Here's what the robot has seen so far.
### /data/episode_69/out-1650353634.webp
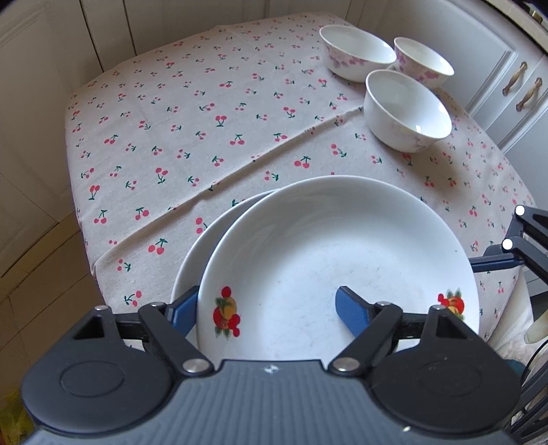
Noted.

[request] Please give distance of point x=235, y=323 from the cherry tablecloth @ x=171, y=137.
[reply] In the real scene, point x=235, y=323 and the cherry tablecloth @ x=171, y=137 are separated by 19.9 centimeters, point to point.
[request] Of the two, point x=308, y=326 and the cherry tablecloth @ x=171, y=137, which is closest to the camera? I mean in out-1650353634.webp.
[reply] Comparing point x=308, y=326 with the cherry tablecloth @ x=171, y=137, the nearer to the camera is point x=308, y=326.
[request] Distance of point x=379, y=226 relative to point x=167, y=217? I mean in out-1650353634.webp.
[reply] Between point x=167, y=217 and point x=379, y=226, the distance is 16.9 centimeters.
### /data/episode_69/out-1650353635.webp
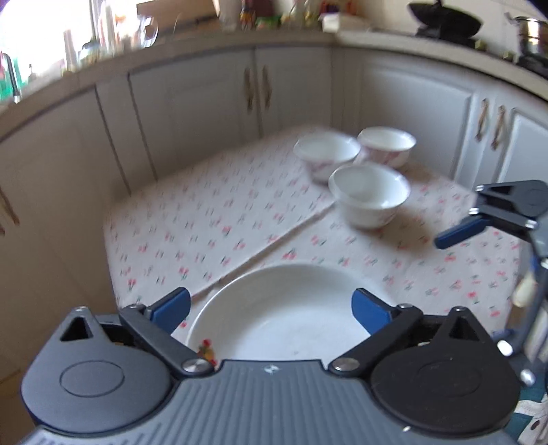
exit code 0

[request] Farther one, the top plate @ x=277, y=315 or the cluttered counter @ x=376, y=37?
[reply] In terms of distance to the camera, between the top plate @ x=277, y=315 and the cluttered counter @ x=376, y=37 the larger belongs to the cluttered counter.
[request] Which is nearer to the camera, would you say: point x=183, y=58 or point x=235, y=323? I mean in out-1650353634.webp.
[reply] Out of point x=183, y=58 and point x=235, y=323, closest to the camera is point x=235, y=323.
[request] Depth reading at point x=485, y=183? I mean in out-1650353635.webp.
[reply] The depth of point x=485, y=183 is 60.7 centimeters.
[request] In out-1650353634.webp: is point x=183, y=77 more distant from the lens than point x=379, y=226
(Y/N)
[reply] Y.
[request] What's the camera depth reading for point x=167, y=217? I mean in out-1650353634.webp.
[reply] Seen from the camera, point x=167, y=217 lies at a depth of 20.7 centimeters.
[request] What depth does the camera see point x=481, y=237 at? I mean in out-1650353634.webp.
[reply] The z-distance from the camera to point x=481, y=237 is 22.7 centimeters.
